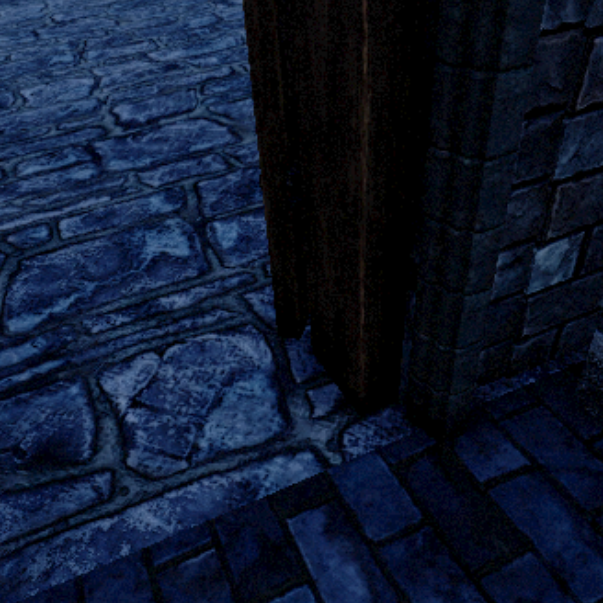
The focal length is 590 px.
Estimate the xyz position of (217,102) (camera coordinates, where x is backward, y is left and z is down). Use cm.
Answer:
(-436, 64, -149)

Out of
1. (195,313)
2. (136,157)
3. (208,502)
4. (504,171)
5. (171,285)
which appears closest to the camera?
(504,171)

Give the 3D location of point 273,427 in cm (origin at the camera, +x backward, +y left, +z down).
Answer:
(-193, 10, 41)

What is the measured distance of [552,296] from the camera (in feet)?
6.20

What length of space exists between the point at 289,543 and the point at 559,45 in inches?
55.3

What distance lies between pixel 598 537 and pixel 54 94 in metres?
4.85

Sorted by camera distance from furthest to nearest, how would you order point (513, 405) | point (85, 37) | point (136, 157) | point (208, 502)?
1. point (85, 37)
2. point (136, 157)
3. point (513, 405)
4. point (208, 502)

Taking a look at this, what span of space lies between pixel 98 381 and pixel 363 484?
1.03 meters

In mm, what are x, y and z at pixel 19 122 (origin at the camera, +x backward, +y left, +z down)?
(-4316, 2139, -1351)

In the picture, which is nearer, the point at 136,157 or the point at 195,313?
the point at 195,313

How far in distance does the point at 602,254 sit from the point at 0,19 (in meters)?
7.99

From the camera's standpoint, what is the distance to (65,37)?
6265 millimetres

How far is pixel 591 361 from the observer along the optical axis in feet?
6.07

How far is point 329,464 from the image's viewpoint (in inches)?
71.1

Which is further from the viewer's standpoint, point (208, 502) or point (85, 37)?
point (85, 37)

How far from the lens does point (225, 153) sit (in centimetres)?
363

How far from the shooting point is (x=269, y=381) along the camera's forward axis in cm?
209

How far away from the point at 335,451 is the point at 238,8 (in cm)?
627

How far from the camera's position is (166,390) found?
6.81ft

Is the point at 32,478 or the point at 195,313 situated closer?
the point at 32,478

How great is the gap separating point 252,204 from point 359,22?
1.92 metres

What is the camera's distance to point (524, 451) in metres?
1.82

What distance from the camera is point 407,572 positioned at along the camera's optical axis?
1.54 meters
